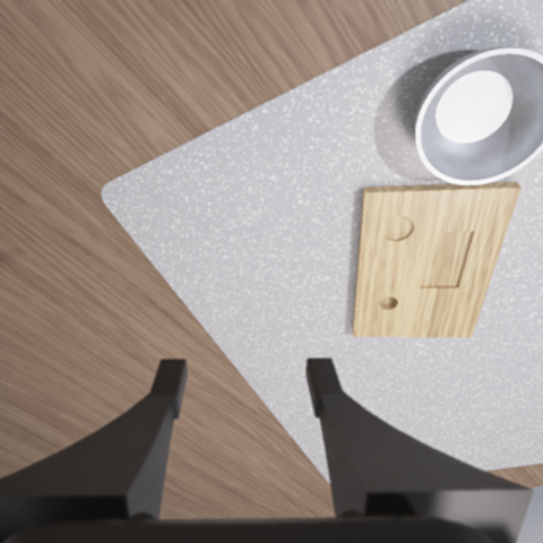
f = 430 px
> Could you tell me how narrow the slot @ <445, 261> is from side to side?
1.3 inches.
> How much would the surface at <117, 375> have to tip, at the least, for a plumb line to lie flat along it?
90 deg.
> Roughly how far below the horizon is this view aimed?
51 deg.
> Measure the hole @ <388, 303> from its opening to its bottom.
0.3 inches.
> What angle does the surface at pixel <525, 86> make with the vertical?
49 deg.
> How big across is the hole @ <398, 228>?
1.0 inches.
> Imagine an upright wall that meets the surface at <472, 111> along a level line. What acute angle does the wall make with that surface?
90 deg.
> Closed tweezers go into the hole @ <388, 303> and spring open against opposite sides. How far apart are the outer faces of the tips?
0.7 inches.
